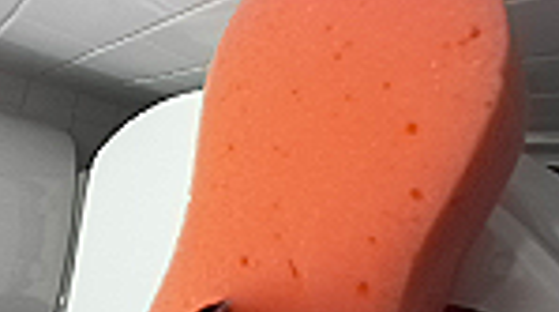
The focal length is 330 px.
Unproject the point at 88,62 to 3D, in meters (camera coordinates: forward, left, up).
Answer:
(0.414, 0.239, 0.117)

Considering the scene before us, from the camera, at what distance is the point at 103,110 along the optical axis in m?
0.63

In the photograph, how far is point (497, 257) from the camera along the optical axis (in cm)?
11.6

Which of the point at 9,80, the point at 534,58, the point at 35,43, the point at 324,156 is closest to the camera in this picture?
the point at 324,156

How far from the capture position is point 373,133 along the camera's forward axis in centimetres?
9.1

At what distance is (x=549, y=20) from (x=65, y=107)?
66.8 centimetres

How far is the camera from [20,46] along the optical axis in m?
0.40

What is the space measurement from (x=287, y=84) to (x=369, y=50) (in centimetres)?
3.0

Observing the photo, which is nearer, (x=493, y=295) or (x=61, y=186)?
(x=493, y=295)

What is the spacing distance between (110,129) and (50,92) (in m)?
0.11

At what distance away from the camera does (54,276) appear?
0.42 meters

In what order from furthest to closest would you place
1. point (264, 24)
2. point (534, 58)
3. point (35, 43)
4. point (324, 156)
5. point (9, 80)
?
1. point (9, 80)
2. point (35, 43)
3. point (534, 58)
4. point (264, 24)
5. point (324, 156)

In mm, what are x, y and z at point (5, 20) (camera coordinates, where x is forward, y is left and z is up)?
(329, 272, 134)

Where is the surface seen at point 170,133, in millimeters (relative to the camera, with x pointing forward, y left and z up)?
(278, 92, 19)

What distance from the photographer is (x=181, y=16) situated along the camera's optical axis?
0.26 m

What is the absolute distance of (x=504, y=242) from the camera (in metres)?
0.12

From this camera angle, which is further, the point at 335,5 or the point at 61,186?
the point at 61,186

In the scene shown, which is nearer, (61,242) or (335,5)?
(335,5)

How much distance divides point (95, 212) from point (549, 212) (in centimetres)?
37.2

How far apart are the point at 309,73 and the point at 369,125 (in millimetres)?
29

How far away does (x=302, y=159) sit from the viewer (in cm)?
10.3

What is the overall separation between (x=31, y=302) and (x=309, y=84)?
481mm

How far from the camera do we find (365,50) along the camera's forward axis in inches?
3.78
